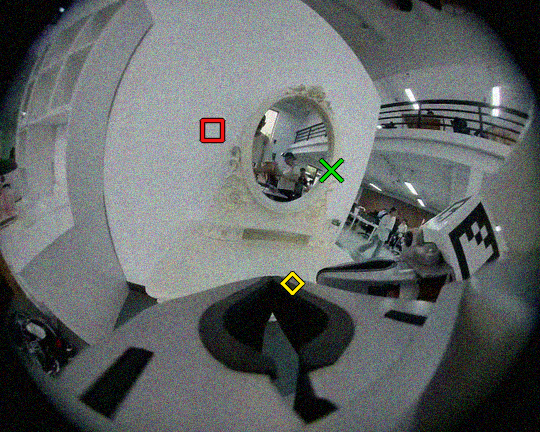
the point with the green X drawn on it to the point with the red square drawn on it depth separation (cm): 21
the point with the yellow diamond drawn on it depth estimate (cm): 9
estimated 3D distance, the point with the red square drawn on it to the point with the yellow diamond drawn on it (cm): 64
